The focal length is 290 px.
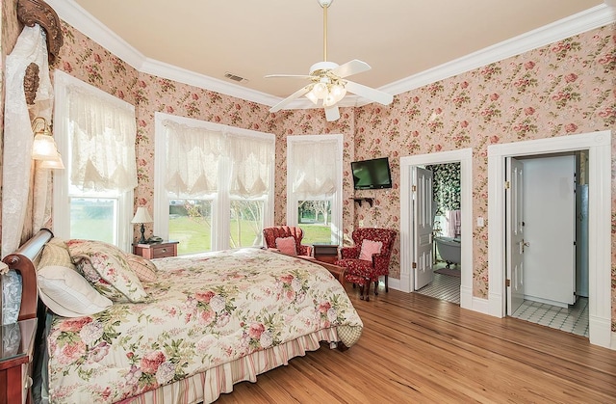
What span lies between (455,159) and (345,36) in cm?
220

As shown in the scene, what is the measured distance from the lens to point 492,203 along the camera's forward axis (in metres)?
3.64

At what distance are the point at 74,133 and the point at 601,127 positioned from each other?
5314mm

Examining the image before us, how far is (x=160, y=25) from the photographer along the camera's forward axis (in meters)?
3.10

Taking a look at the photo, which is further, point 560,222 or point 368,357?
point 560,222

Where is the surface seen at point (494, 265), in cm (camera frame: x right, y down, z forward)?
(233, 79, 361)

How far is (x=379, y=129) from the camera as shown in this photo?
16.2 ft

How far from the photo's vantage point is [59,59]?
2.79 m

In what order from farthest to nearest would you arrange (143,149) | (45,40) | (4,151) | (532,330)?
1. (143,149)
2. (532,330)
3. (45,40)
4. (4,151)

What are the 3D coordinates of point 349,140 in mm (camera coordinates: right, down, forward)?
(751, -1105, 5180)

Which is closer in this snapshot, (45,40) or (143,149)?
(45,40)

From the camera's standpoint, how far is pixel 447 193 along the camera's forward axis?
23.6 ft

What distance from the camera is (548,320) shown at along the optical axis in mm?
3477

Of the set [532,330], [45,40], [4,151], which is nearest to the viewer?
[4,151]

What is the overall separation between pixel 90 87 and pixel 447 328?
472 centimetres

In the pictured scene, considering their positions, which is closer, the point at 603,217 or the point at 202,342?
the point at 202,342

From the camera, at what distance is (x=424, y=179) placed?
488 centimetres

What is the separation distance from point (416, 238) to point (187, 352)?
372 centimetres

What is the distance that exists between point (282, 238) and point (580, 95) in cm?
409

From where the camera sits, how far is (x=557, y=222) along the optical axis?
3969 mm

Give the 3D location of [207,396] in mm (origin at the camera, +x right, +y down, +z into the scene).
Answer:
(-670, 1294, 1923)

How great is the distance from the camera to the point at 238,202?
16.4 ft

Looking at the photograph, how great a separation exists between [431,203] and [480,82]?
6.90ft
